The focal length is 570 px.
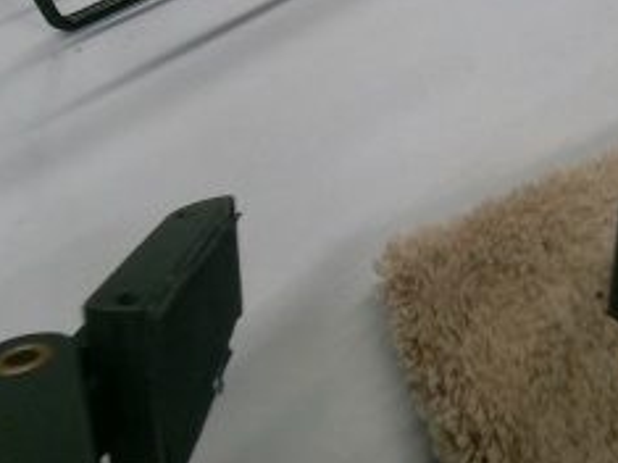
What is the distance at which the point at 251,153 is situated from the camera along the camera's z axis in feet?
0.503

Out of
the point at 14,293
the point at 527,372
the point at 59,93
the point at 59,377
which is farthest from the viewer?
the point at 59,93

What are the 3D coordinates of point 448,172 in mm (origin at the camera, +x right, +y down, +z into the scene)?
(38, -16, 151)

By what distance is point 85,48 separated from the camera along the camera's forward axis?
167mm

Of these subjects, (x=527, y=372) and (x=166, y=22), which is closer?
(x=527, y=372)

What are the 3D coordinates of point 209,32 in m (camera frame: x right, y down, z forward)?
(-0.029, -0.059, 0.170)

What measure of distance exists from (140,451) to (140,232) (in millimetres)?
80

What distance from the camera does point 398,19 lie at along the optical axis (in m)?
0.174

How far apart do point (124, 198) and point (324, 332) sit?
60 mm

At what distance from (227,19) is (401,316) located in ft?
0.343

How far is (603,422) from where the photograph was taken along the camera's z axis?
10.2 cm

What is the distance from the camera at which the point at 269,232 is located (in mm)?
144

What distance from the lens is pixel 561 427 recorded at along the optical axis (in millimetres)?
114

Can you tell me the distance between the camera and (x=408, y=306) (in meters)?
0.127

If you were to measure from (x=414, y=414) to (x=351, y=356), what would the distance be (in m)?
0.019

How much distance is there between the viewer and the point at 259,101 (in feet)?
0.525

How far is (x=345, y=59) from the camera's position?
0.167m

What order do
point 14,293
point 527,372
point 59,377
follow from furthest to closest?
point 14,293, point 527,372, point 59,377

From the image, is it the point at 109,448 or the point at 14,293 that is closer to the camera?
the point at 109,448

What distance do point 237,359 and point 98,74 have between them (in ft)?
0.294

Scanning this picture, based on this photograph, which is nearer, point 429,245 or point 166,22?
point 429,245

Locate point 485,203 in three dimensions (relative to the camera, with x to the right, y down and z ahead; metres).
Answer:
(0.045, -0.007, 0.142)

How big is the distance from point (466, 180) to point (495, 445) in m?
0.068
